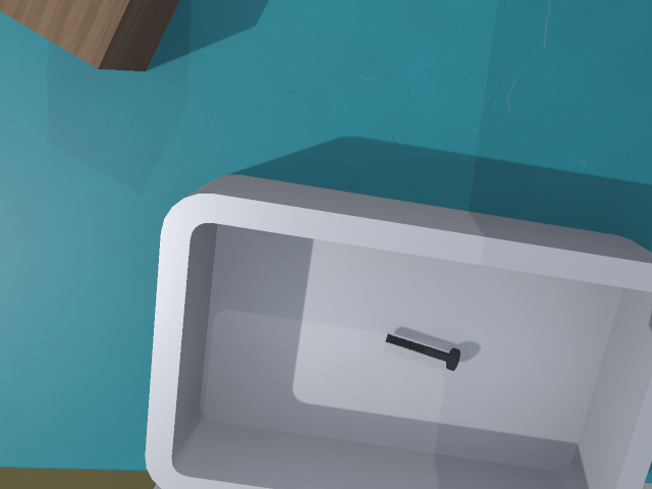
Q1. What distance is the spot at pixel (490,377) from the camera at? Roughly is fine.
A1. Around 19 centimetres

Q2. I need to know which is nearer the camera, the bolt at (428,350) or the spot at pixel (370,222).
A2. The spot at pixel (370,222)

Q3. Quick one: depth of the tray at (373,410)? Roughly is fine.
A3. Around 20 centimetres

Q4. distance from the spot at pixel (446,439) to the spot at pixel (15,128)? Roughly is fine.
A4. Around 17 centimetres

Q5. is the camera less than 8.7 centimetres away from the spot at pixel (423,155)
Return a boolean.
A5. False

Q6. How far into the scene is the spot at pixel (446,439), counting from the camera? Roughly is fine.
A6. Around 20 centimetres

